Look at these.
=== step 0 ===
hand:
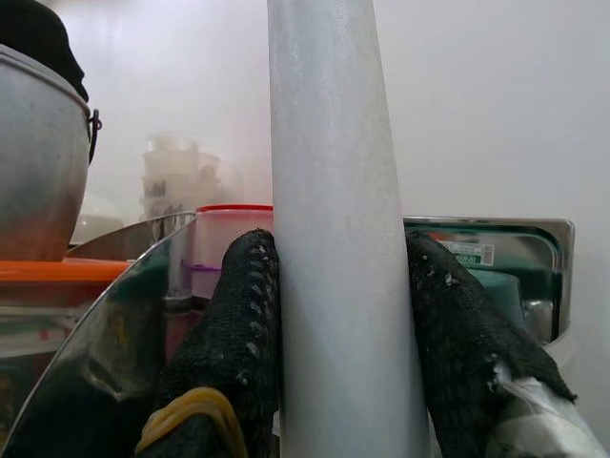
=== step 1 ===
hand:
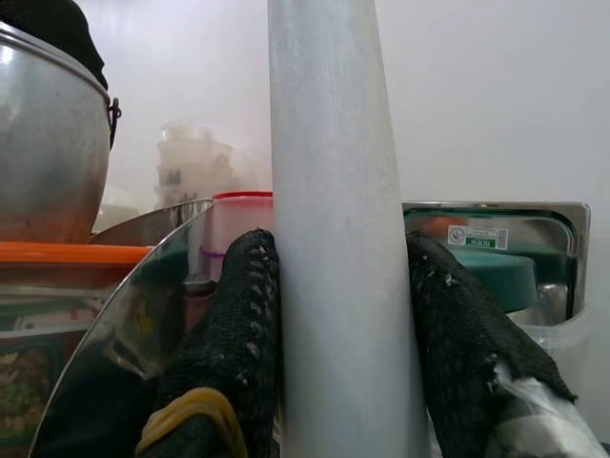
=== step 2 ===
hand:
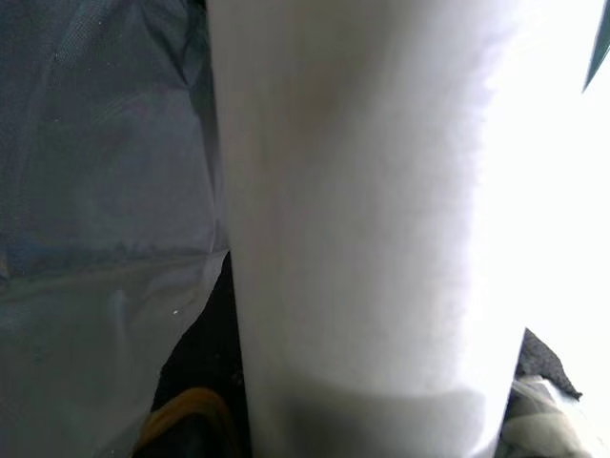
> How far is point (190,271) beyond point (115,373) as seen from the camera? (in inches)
About 2.6 inches.
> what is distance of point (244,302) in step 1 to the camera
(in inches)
2.6 inches from the camera.
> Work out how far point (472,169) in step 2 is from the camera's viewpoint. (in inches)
Looks like 1.8 inches.
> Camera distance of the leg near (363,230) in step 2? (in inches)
Maybe 1.9 inches.
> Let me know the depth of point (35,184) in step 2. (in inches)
Approximately 6.1 inches.
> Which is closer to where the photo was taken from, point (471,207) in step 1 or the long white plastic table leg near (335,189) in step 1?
The long white plastic table leg near (335,189) in step 1 is closest.
